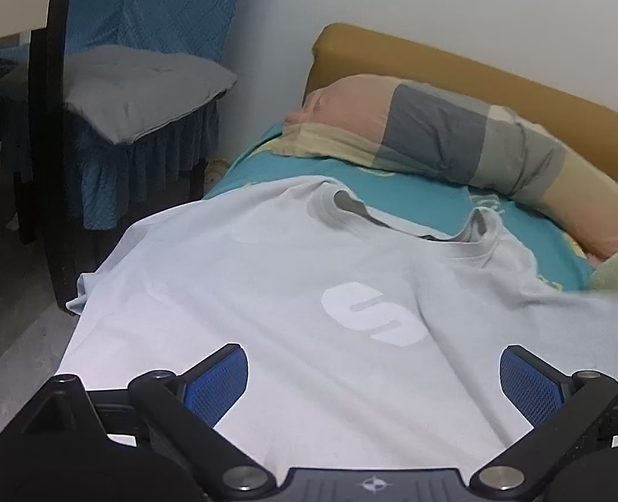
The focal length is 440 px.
Tell me how far it is between the point at column 509, row 74 and the point at column 151, row 350. [millimeters] No need to be exact.
Answer: 957mm
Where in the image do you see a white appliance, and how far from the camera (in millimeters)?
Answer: The camera can't see the white appliance from here.
Which sits in front relative to the camera, the point at column 419, row 236 or the point at column 470, row 392?
Answer: The point at column 470, row 392
Let me know the depth of the grey cushion. [millimeters] No need to be exact.
Answer: 712mm
please estimate depth for the pale grey-blue T-shirt at column 312, row 283
[millimeters] No need to be exact.
Answer: 402mm
Point to the tan headboard.
Answer: column 489, row 71
